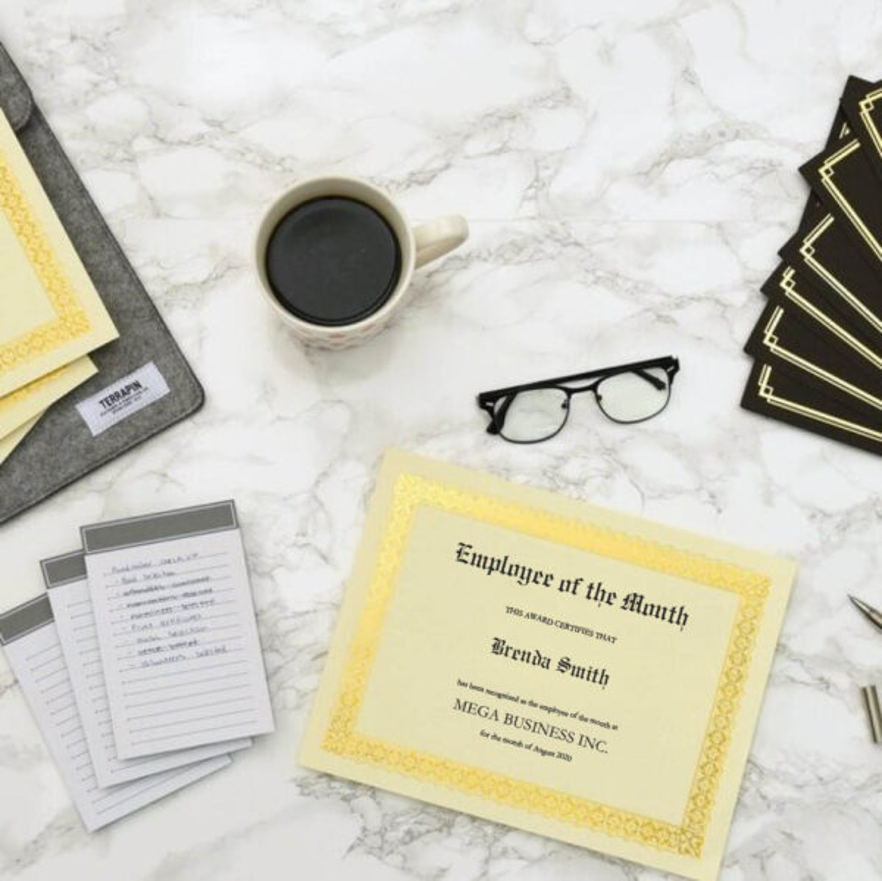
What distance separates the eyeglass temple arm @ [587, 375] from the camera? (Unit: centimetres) ~107.3cm
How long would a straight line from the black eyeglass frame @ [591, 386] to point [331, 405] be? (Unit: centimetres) ~17.0cm
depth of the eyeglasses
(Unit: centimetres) ~107.5cm
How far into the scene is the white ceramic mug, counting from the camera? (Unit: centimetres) ~100.9cm
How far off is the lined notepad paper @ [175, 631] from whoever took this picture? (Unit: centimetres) ~105.0cm
